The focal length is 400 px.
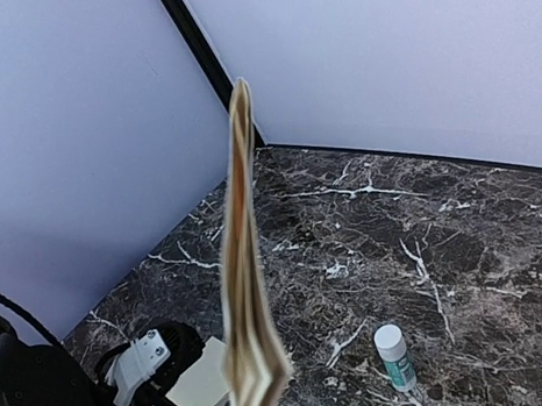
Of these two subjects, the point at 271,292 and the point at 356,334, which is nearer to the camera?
the point at 356,334

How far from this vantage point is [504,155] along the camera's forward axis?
52.3 centimetres

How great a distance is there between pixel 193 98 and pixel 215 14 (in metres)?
0.194

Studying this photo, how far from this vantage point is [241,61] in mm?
792

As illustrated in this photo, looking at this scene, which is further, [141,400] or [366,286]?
[366,286]

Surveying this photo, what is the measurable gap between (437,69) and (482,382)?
0.408m

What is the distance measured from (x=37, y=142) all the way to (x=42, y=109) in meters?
0.060

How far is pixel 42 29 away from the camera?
0.601m

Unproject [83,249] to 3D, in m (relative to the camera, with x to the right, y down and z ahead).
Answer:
(-0.363, 0.089, 0.711)

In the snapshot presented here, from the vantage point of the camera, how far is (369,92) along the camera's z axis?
2.064ft

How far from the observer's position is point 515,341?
32.1cm

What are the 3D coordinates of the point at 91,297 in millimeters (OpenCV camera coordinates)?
(-360, 189, 731)

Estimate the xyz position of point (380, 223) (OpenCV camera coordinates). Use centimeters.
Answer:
(15.2, 2.8, 53.9)

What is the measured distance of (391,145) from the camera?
2.213 ft

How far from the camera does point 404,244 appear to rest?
1.607 ft

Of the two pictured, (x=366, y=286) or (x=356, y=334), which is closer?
(x=356, y=334)

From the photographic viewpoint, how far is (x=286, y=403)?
387 mm

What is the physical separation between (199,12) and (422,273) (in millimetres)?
663

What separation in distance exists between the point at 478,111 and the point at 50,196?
72.8 cm

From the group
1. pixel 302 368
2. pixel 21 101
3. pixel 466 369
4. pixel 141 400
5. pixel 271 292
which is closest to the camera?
pixel 141 400

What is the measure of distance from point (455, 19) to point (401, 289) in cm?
34.6

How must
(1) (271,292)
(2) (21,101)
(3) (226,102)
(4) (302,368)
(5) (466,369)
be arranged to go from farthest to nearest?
1. (3) (226,102)
2. (2) (21,101)
3. (1) (271,292)
4. (4) (302,368)
5. (5) (466,369)

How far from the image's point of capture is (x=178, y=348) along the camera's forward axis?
11.28 inches
